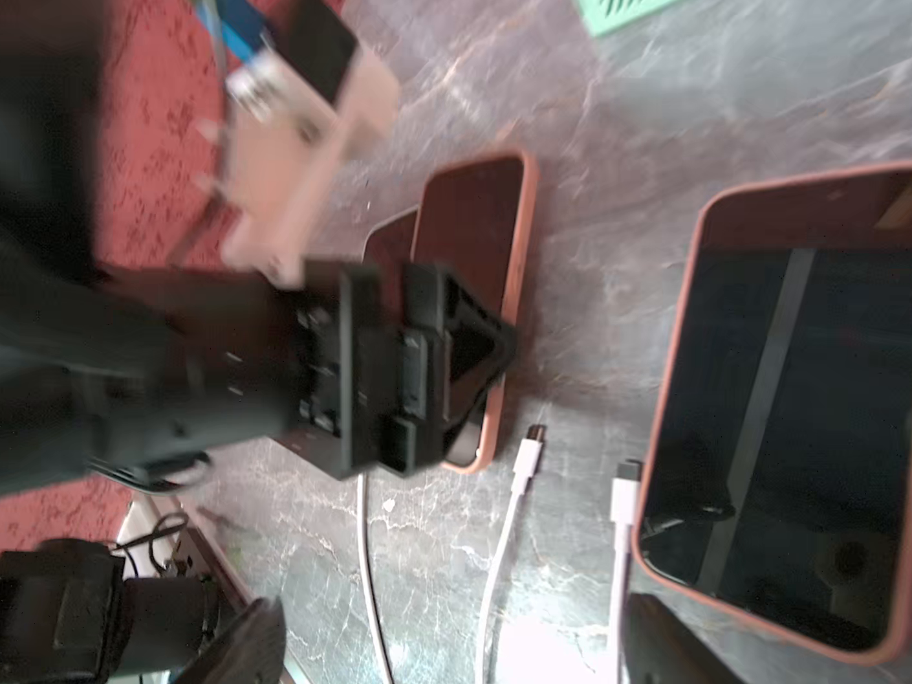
Estimate the straight-line distance from the gripper tips to the phone at [801, 384].
A: 9.1 in
B: 5.5 in
-> B
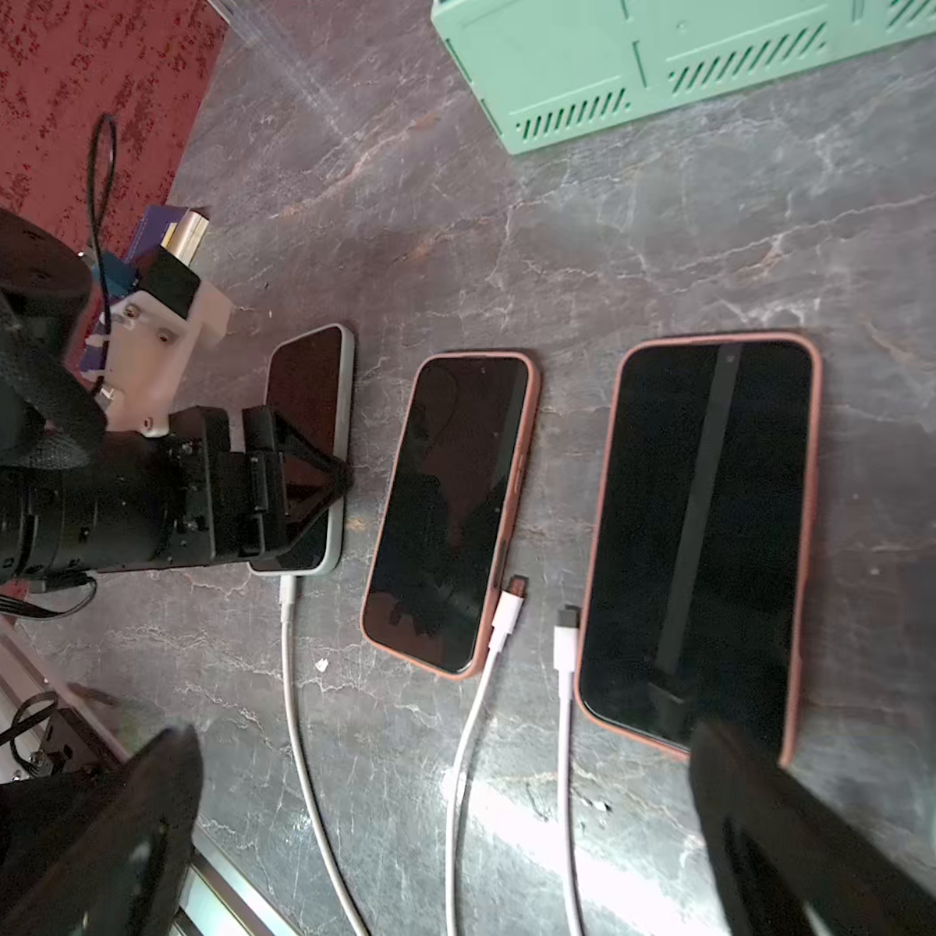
Estimate the straight-line distance from the gripper tips to the phone at [470, 414].
A: 31.4 in
B: 15.4 in
C: 7.5 in
-> C
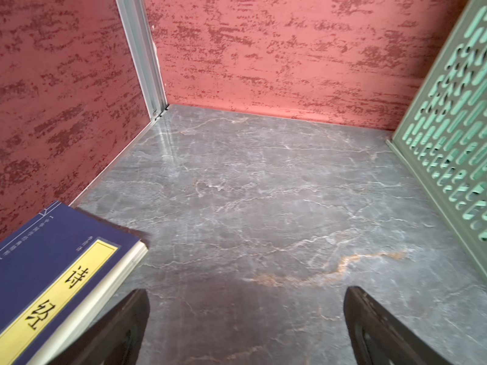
Estimate the straight-line distance from the gripper tips to the yellow label at [14, 340].
A: 7.1 in
B: 3.4 in
-> A
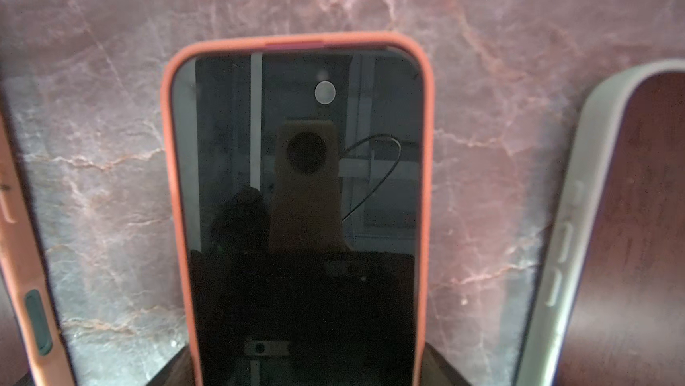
Estimate the straight-line distance from the gripper tips to the phone at [298, 119].
A: 4.8 in
B: 1.9 in
C: 3.0 in
D: 7.8 in
-> C
